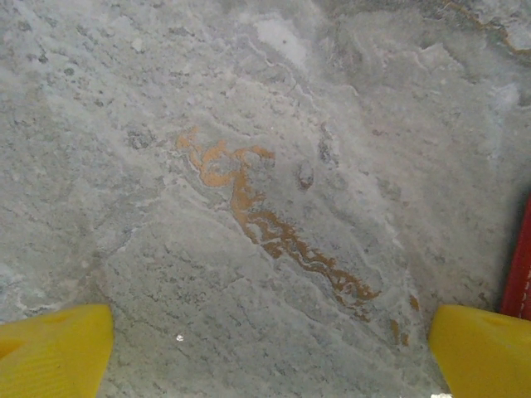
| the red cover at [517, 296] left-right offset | right by 67 mm |
